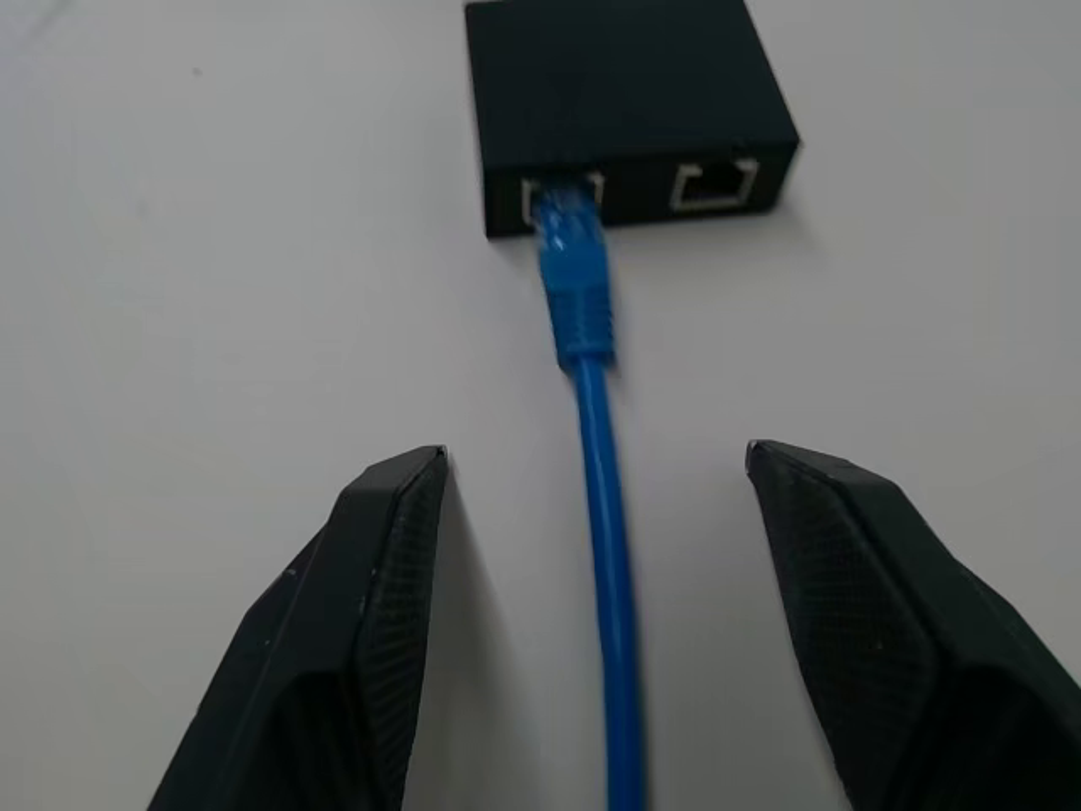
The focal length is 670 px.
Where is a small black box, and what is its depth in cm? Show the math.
Pixel: (644, 100)
Opposite edges: (477, 120), (778, 92)
Size in pixels = sqrt((778 - 477)^2 + (120 - 92)^2) = 302 px
True size ≈ 5.3 cm
Depth = focal length * true size / size in pixels = 670 * 5.3 / 302 = 11.8 cm
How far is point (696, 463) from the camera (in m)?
0.10
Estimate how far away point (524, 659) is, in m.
0.09
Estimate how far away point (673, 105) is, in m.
0.12
